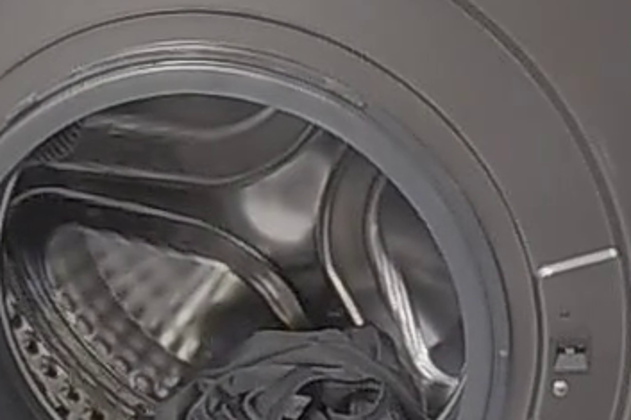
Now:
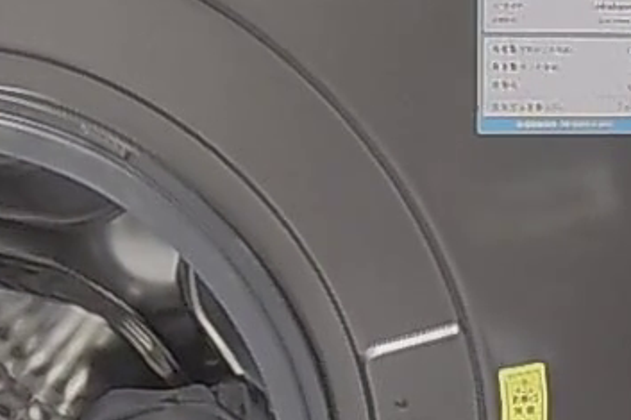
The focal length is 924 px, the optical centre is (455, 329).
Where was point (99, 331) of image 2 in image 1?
[227, 286]
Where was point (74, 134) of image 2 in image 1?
[317, 87]
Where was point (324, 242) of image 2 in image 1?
[514, 181]
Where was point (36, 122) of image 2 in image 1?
[285, 76]
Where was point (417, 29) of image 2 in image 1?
[600, 15]
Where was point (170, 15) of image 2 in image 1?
out of view
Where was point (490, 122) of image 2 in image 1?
out of view
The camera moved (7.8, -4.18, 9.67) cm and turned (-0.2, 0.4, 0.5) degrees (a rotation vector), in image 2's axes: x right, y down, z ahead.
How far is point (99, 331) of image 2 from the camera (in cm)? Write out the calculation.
In image 1: (227, 286)
Lens distortion: too large to triangulate
Depth by eye ≈ 70.0 cm
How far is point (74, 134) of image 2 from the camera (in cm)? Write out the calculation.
In image 1: (317, 87)
Lens distortion: too large to triangulate
Depth by eye ≈ 34.3 cm
